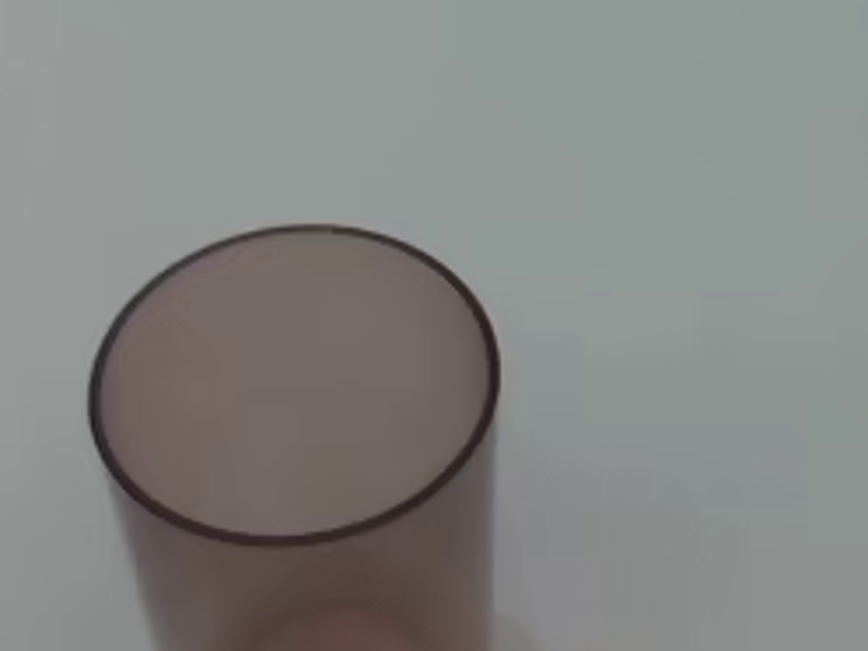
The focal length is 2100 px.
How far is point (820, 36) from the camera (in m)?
0.553
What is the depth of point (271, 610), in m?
0.348
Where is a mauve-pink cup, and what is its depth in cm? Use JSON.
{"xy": [292, 400], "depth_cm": 39.8}
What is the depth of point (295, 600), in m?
0.345
